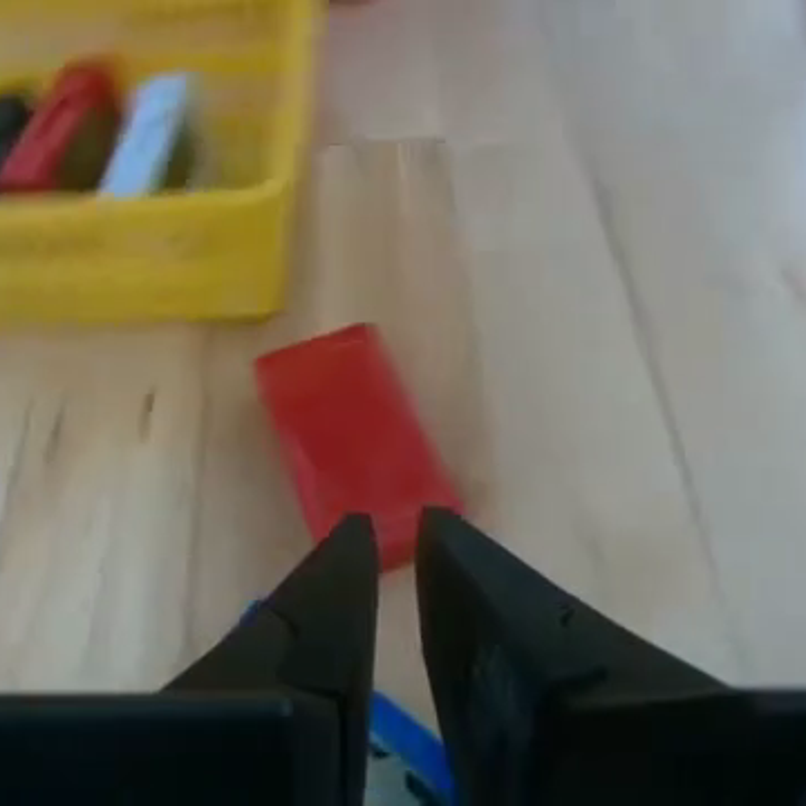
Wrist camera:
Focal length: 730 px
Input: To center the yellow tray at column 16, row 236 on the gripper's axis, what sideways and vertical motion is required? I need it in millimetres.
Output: To line the gripper up with the yellow tray at column 16, row 236 in its own frame, it should move 89 millimetres left and 35 millimetres up.
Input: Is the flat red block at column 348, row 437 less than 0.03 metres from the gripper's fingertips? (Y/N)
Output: N
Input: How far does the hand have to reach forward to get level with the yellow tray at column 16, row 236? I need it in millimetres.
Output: 85 millimetres ahead.
